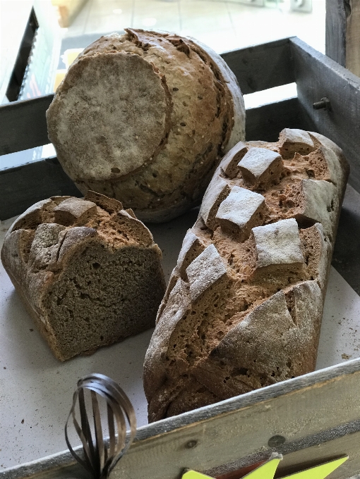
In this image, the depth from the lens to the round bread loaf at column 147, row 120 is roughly 78.2 centimeters.
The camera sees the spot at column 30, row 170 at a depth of 93.1 centimeters.
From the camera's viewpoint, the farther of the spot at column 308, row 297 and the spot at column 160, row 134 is the spot at column 160, row 134.
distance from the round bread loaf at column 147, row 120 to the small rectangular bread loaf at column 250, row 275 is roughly 21.1 centimeters
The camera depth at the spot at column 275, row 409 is 52.8 centimeters.
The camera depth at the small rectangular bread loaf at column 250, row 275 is 65.0 centimeters.
